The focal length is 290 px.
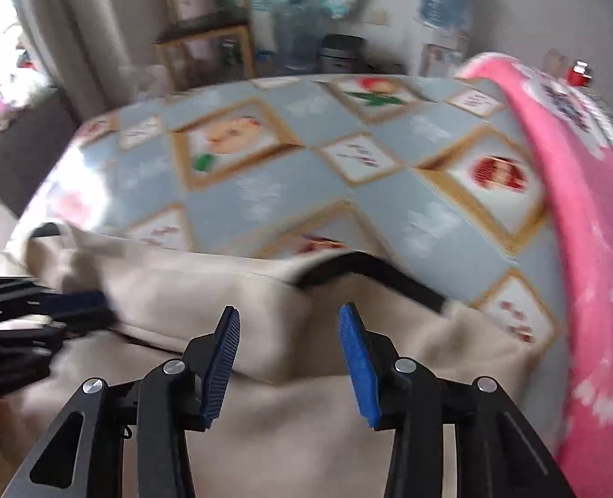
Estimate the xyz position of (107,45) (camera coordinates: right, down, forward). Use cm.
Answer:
(-101.5, -106.6, 91.4)

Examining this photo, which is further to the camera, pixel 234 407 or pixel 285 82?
pixel 285 82

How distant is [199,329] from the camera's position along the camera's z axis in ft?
0.509

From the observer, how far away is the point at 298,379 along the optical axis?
0.150 metres

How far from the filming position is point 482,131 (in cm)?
26.3

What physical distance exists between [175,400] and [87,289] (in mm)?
172

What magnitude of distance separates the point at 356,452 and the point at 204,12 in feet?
5.836

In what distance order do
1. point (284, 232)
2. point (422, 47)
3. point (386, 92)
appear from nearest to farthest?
1. point (284, 232)
2. point (386, 92)
3. point (422, 47)

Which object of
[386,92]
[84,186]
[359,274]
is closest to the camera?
[359,274]

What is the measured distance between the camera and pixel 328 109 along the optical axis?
316 millimetres

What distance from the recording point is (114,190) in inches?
10.27

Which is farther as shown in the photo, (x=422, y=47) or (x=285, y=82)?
(x=422, y=47)

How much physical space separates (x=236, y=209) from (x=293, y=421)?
0.568 ft

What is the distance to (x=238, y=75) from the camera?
4.438 feet

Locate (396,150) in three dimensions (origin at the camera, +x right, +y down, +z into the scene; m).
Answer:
(0.095, -0.101, 0.273)

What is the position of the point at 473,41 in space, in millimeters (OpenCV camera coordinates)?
(997, -1185, 1111)

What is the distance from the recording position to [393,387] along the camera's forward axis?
0.235ft

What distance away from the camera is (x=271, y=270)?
0.556 ft

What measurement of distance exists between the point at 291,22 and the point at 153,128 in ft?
4.321

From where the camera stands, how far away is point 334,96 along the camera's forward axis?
33.2cm

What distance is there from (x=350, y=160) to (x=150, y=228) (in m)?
0.200

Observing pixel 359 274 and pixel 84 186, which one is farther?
pixel 84 186

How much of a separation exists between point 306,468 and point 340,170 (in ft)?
0.778
